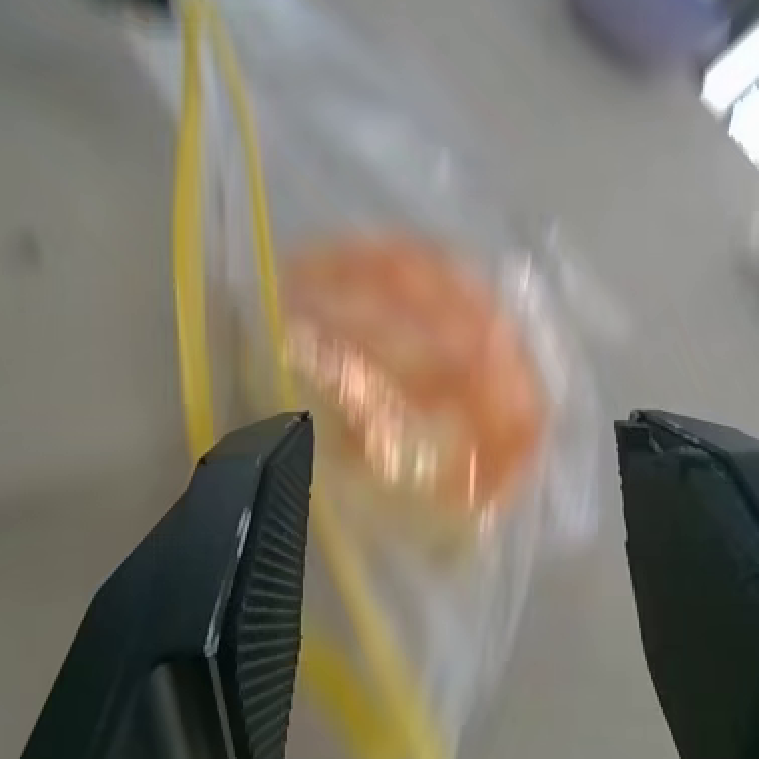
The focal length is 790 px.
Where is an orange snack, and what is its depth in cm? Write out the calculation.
Position in the image: (398, 336)
Opposite edges: (360, 237), (470, 508)
Span in pixels = √((470 - 360)² + (508 - 237)²) = 292 px
Actual span ≈ 8.6 cm
Distance from the camera = focal length · actual span / span in pixels = 790 · 8.6 / 292 = 23.3 cm
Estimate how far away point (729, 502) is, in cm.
7.3
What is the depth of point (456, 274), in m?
0.239
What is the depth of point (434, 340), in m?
0.220
